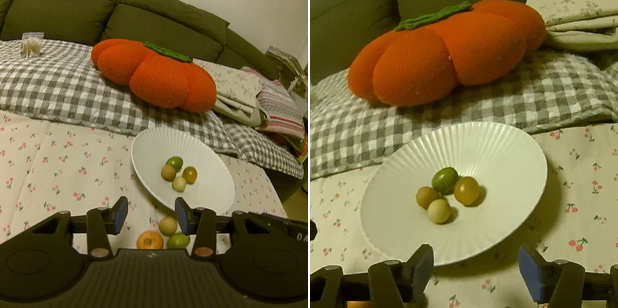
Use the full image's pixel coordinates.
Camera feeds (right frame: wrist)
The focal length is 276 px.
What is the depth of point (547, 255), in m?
0.236
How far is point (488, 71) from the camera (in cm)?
35.3
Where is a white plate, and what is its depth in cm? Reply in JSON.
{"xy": [487, 151], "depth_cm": 33.3}
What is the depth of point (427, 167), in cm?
34.7
